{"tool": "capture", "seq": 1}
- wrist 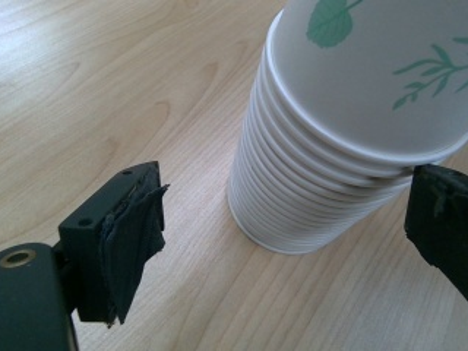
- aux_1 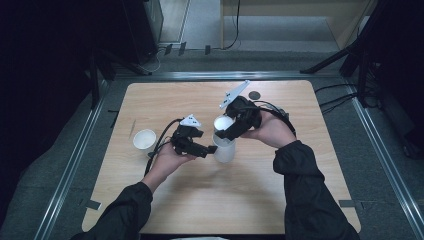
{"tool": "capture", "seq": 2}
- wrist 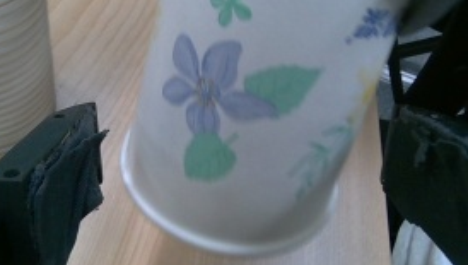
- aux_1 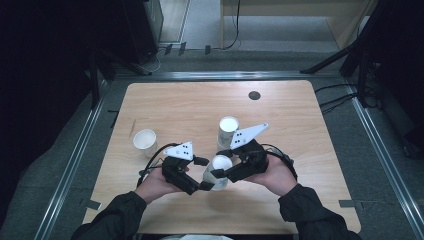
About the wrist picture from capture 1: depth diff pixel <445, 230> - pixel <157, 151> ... -11.4 cm
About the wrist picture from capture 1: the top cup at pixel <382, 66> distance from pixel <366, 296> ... 14.2 cm
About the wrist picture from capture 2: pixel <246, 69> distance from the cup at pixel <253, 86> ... 0.4 cm
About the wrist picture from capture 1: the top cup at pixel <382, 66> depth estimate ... 6.7 cm
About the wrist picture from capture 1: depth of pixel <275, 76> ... 8.9 cm
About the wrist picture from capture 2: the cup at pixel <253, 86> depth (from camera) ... 7.9 cm
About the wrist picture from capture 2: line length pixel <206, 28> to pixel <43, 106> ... 15.0 cm
